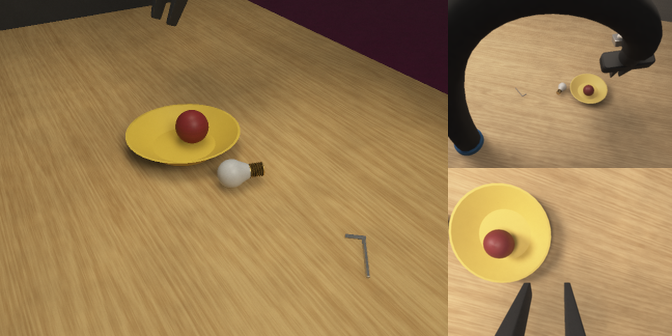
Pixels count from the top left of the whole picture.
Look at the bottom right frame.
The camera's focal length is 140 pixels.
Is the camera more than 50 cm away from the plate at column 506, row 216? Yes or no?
no

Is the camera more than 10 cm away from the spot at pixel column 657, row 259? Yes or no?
yes

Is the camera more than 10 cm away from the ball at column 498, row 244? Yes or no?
yes

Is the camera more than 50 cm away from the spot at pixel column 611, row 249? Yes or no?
no

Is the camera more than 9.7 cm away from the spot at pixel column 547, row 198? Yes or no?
yes

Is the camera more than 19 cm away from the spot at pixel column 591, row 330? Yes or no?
yes

